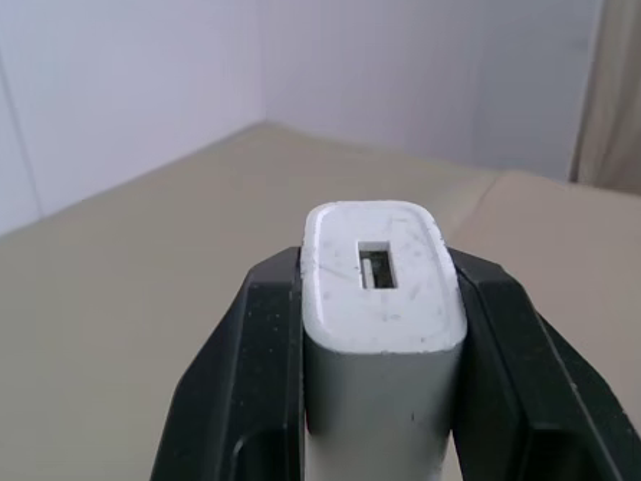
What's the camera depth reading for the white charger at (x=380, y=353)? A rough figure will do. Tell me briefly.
The depth is 7 cm.
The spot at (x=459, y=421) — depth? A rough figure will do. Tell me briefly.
I'd estimate 8 cm.
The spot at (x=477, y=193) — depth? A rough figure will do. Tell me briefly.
Its depth is about 71 cm.
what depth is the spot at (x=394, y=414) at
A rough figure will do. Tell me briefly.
Approximately 8 cm.
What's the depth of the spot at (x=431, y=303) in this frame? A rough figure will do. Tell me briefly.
That's 8 cm.
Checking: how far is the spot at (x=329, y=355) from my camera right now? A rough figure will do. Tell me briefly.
Maybe 7 cm.
